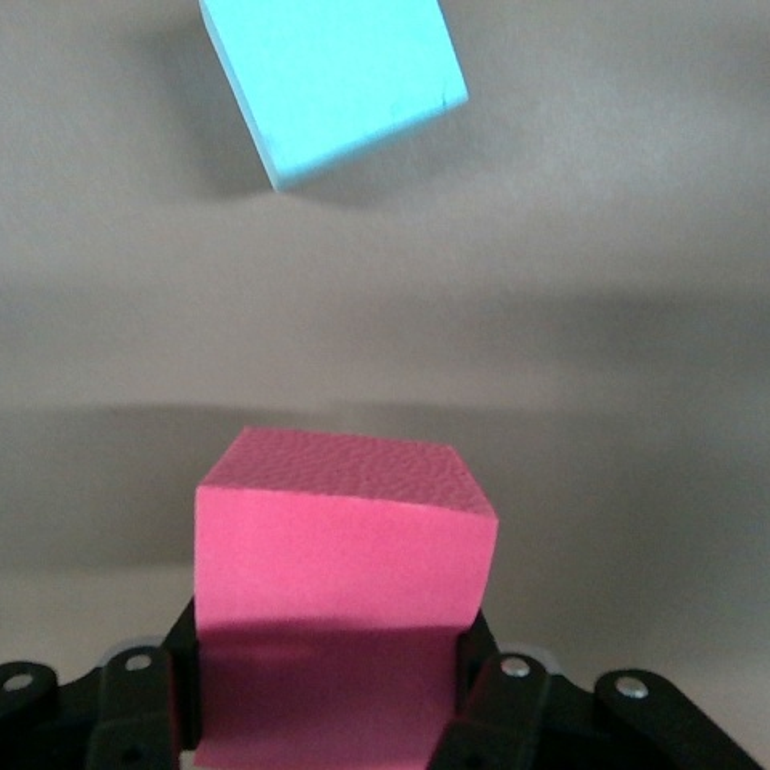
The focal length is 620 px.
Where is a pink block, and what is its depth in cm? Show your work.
Pixel: (345, 546)
Endpoints: (196, 599), (480, 599)
Apparent size = 480 - 196 = 284 px
Physical size ≈ 5.6 cm
Depth = focal length · physical size / apparent size = 620 · 5.6 / 284 = 12.2 cm
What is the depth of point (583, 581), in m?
0.294
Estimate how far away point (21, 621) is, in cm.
24.8
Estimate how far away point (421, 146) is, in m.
0.231
